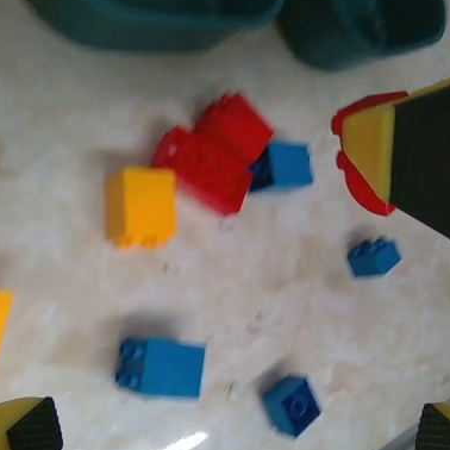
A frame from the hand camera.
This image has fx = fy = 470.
(1) If the arm swaps the places of the blue cube brick at <292, 406> and the square yellow lego at <141, 210>, which way does the blue cube brick at <292, 406> travel in the image, right or left?
Solution: Left
(2) Suppose a half-photo thumbnail must include the square yellow lego at <141, 210>. Which half, right or left, should it show?
Solution: Left
(3) After a left-right mirror of this image, would the blue lego at <156, 367> sit in the left or right half?
Solution: Right
(4) Would a gripper nudging the blue lego at <156, 367> straight to the image's closest side edge push it right or left?
Solution: Left
